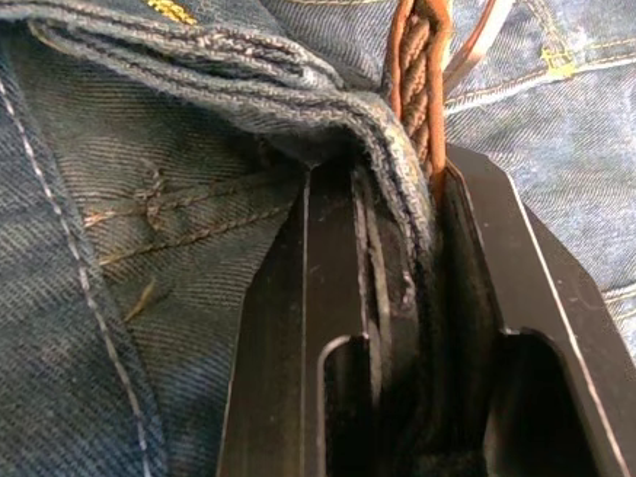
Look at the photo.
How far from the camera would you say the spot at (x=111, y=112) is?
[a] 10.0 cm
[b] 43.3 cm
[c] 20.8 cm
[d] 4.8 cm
a
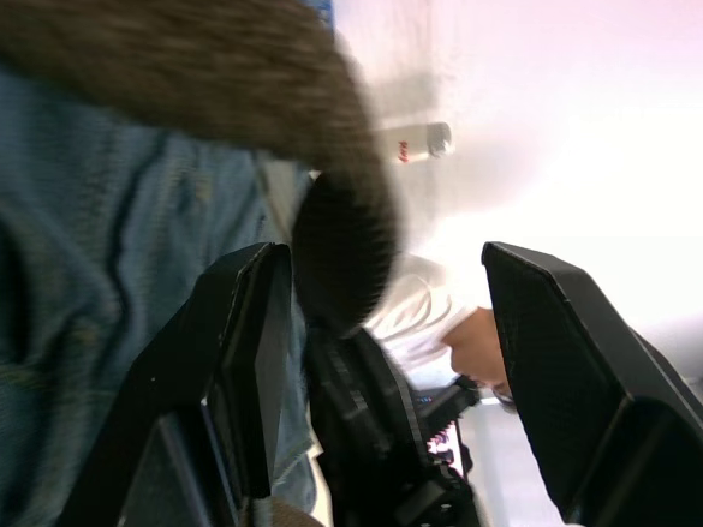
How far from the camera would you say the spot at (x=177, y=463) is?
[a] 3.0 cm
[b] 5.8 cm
b
